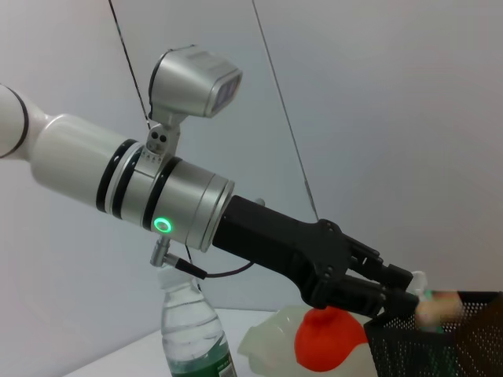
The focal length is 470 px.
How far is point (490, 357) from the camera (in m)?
0.32
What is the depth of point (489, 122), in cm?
48.8
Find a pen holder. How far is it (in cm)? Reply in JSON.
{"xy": [467, 349], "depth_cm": 30.4}
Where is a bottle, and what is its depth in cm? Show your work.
Pixel: (194, 341)
Endpoints: (162, 332), (217, 317)
Size in pixels = sqrt((217 - 162)^2 + (332 - 317)^2) = 57 px
Real size ≈ 5.4 cm
Depth = focal length * real size / size in pixels = 470 * 5.4 / 57 = 44.5 cm
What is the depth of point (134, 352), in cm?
86.8
